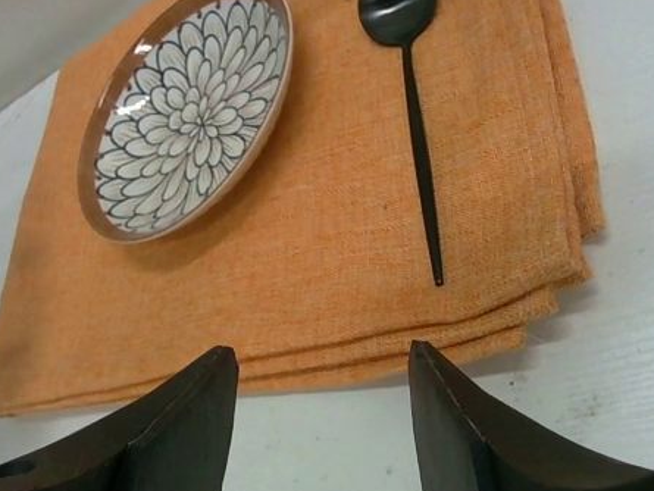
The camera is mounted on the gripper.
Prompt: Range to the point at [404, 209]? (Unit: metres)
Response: 0.293 metres

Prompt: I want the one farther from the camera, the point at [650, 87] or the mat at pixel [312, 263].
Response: the mat at pixel [312, 263]

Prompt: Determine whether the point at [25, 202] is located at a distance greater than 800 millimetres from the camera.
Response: no

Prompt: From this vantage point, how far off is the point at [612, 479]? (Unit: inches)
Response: 2.3 inches

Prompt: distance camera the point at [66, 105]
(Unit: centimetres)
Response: 56.1 centimetres

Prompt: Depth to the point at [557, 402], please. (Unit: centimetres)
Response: 23.0 centimetres

